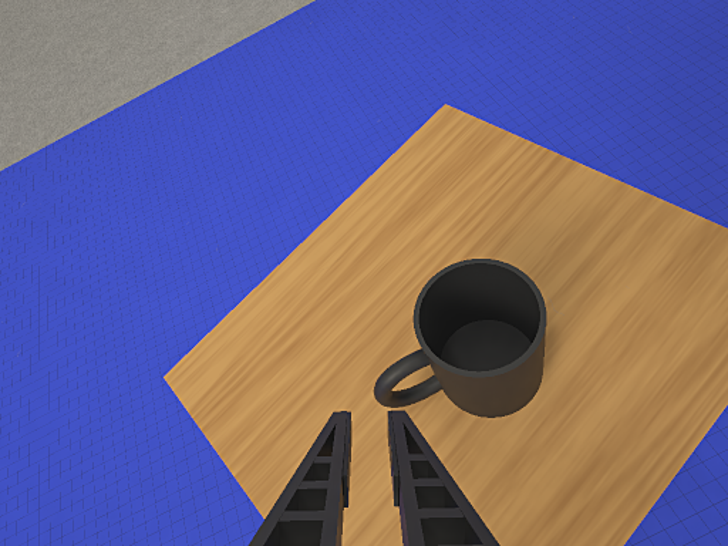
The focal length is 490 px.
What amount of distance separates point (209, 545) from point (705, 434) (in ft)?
0.987

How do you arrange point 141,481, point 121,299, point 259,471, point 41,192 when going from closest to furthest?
1. point 259,471
2. point 141,481
3. point 121,299
4. point 41,192

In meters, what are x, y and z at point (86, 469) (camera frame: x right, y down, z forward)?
(-0.207, 0.147, 0.365)

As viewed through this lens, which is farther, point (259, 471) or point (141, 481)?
point (141, 481)

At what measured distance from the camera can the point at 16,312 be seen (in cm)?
47.3

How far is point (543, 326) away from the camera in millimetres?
239

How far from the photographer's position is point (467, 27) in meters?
0.493

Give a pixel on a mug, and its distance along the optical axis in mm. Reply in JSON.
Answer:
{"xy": [474, 336], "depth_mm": 326}

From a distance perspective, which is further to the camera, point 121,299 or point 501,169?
point 121,299

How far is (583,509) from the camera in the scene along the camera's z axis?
0.264 m

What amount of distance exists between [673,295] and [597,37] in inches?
10.15

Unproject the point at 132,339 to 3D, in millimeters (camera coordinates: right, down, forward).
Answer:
(-196, 56, 415)

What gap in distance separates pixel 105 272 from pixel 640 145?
47.3 centimetres

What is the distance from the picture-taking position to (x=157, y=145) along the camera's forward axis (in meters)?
0.543

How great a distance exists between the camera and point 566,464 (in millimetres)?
277

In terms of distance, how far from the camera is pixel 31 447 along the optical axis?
38.9 cm

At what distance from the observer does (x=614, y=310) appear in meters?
0.312

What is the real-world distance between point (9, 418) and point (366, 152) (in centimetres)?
38.0
